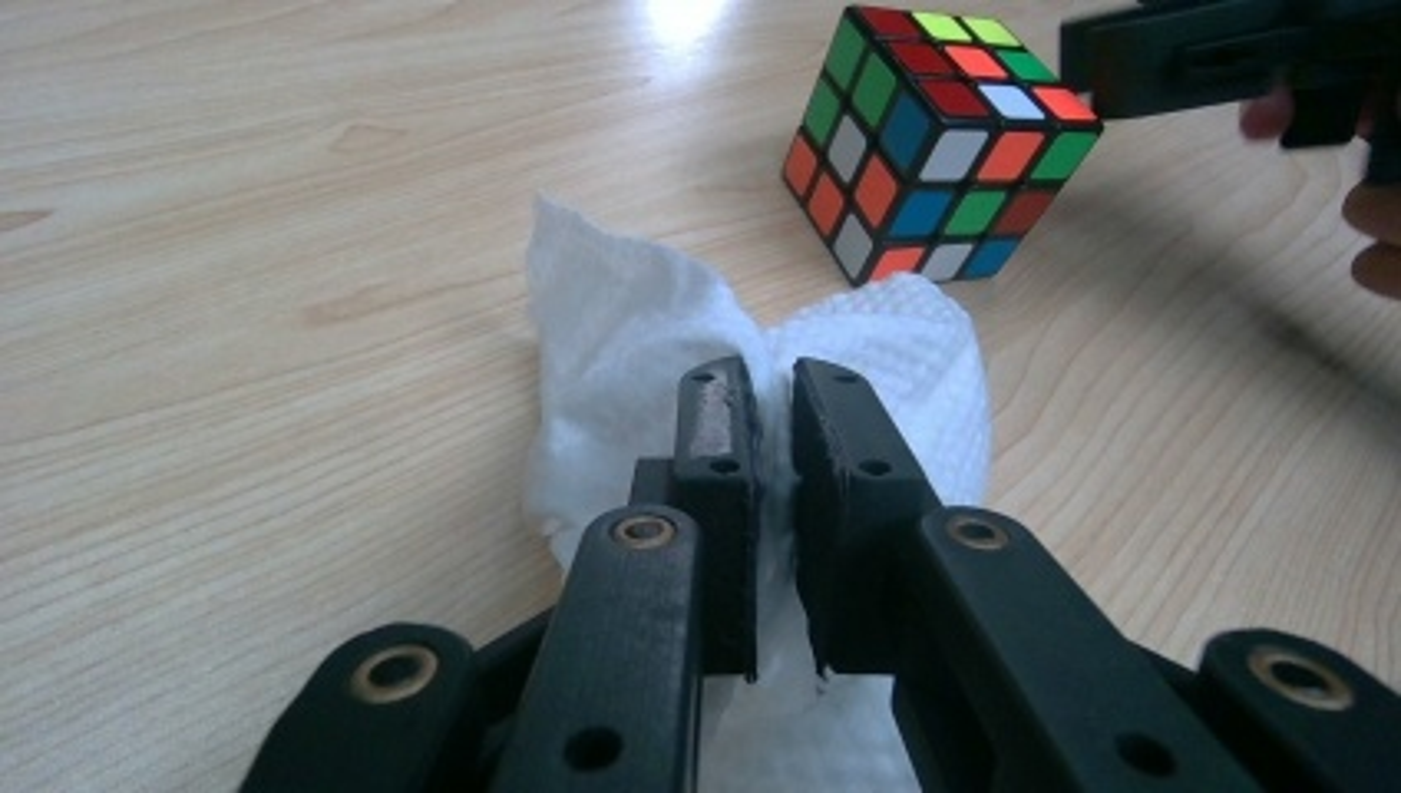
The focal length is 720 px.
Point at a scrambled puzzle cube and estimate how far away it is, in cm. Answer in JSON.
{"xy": [946, 137], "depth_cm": 17.2}
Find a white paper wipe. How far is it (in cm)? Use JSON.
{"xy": [639, 315], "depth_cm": 11.6}
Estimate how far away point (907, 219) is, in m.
0.193
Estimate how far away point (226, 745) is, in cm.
11.0
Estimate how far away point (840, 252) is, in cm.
21.4
